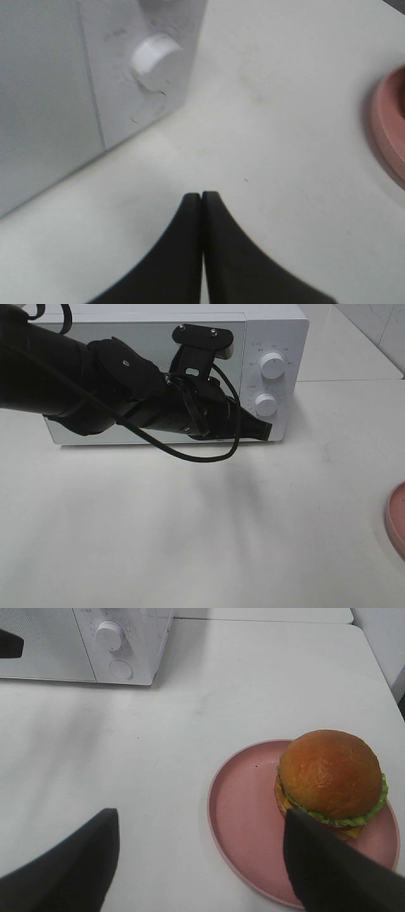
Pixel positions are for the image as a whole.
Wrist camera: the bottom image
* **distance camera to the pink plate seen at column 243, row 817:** 0.375 m
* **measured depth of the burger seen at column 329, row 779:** 0.278 m
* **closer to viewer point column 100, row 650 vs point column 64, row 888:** Point column 64, row 888
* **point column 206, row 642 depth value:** 0.625 m
